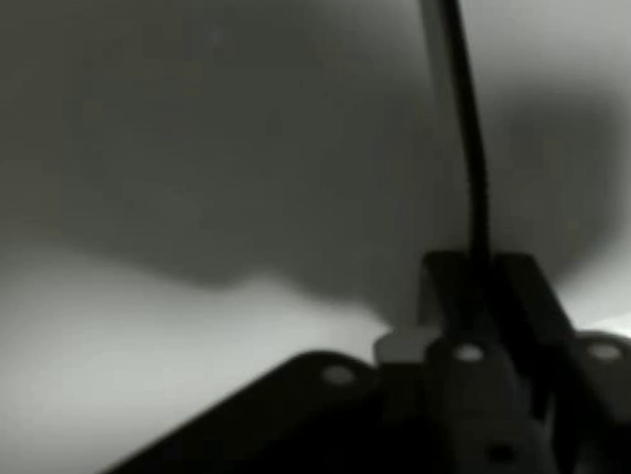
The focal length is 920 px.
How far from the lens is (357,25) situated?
16.6 centimetres

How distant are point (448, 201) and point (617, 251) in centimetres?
3.4

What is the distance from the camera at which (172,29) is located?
165mm

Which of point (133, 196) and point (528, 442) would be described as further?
point (133, 196)

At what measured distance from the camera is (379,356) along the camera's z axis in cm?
15.7

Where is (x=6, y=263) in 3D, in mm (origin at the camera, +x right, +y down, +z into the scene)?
(-59, 5, 175)

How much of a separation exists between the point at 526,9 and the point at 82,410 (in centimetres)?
11.4

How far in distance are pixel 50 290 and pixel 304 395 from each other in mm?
79

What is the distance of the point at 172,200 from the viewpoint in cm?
17.3

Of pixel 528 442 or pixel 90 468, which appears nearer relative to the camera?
pixel 528 442

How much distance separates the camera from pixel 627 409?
0.371 ft

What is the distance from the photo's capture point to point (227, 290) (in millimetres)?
176

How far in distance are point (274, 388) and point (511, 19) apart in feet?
0.283

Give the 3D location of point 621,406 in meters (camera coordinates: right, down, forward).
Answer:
(0.038, 0.021, 0.113)

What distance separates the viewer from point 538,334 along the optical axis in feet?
0.456

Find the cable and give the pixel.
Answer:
(446, 9)

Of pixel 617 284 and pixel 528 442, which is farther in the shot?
pixel 617 284

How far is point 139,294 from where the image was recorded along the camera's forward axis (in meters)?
0.176
